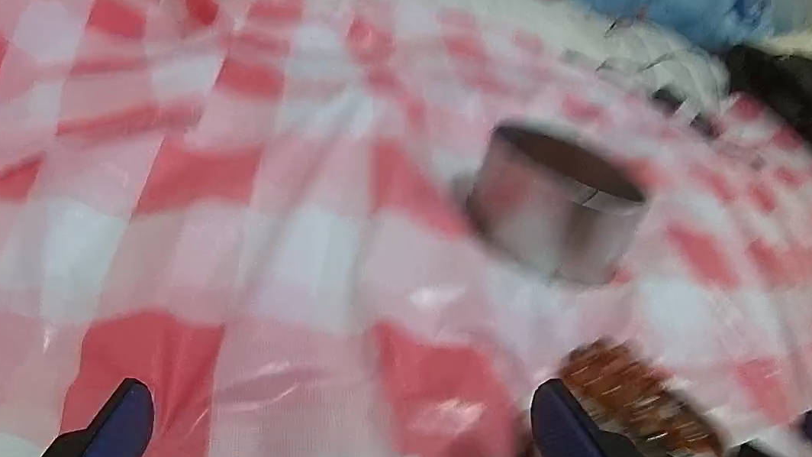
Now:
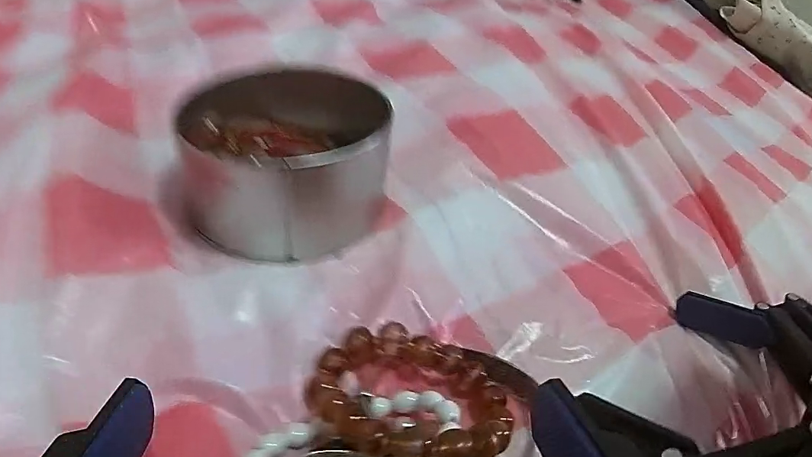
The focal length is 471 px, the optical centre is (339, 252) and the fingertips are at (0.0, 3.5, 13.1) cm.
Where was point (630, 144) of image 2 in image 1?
[787, 289]
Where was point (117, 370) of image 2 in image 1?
[428, 303]
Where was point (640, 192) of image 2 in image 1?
[789, 326]
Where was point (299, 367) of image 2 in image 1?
[556, 355]
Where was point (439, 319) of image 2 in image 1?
[651, 360]
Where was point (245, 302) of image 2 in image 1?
[522, 292]
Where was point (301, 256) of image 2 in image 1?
[563, 275]
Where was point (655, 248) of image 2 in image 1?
[793, 370]
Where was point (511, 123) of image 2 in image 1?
[707, 243]
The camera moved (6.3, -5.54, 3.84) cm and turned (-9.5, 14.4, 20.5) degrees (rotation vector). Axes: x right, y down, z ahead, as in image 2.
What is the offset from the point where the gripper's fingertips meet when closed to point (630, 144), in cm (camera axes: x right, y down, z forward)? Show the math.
Match in image 1: (787, 289)
Lens distortion: too large to triangulate
Estimated depth ≈ 27.3 cm
Right of the camera ≈ 20.0 cm
Down from the camera ≈ -7.4 cm
From the fingertips = (right, down, depth) - fingertips = (20.0, -7.4, 27.3) - (0.0, 3.5, 13.1) = (20.0, -10.9, 14.2) cm
Is that point where the fingertips would close? no
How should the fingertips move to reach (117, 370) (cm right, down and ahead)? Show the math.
Match in image 1: (428, 303)
Lens distortion: too large to triangulate
Estimated depth ≈ 14.3 cm
Right of the camera ≈ -7.5 cm
Down from the camera ≈ 4.0 cm
From the fingertips = (right, down, depth) - fingertips = (-7.5, 4.0, 14.3) - (0.0, 3.5, 13.1) = (-7.5, 0.5, 1.2) cm
Is that point where the fingertips would close? no
